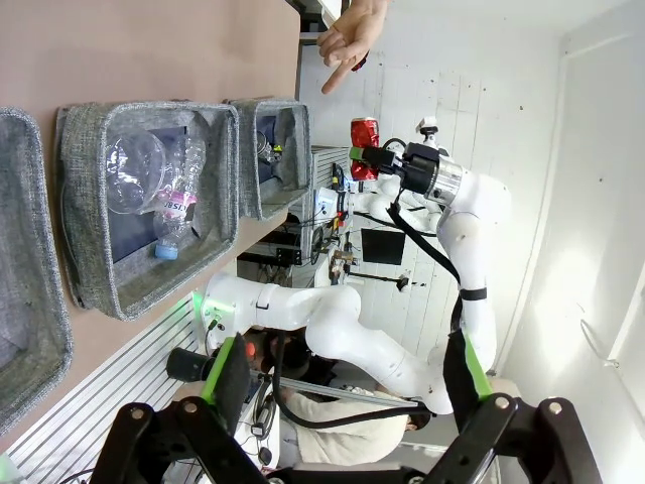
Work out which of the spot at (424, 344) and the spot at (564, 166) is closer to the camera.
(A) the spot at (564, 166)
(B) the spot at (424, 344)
A
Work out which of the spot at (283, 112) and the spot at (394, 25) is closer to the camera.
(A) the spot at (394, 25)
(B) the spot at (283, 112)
B
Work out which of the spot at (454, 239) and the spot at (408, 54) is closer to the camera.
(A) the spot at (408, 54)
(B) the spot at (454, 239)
B
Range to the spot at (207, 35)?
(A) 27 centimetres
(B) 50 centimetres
B
